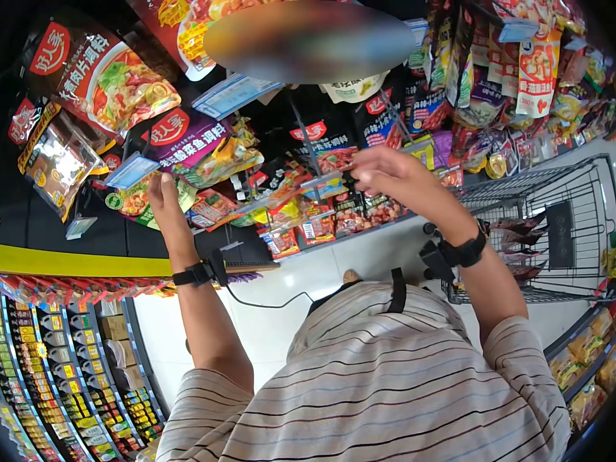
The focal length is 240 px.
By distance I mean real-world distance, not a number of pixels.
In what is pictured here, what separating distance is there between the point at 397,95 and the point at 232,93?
50.1cm

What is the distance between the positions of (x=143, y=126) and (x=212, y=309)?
331mm

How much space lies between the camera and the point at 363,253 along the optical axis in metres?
1.296

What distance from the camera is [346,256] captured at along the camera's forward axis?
1339 mm

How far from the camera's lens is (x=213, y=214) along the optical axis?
69.2 centimetres

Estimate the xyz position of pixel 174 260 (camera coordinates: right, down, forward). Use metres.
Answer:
(-0.225, 0.051, 0.354)

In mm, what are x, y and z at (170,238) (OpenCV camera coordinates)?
(-232, 13, 353)

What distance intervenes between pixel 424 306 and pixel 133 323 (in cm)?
260.5

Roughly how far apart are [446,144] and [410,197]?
0.626 m

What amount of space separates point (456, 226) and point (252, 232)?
108.1 cm

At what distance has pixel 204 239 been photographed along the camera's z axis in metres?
0.779

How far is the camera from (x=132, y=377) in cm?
147.4

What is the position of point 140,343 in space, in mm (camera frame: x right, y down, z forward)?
(-1683, 1161, 1763)

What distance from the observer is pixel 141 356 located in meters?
1.720

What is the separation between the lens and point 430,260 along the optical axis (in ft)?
1.003

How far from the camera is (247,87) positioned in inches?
7.40

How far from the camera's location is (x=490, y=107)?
1.656 feet

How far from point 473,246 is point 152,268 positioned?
785 millimetres
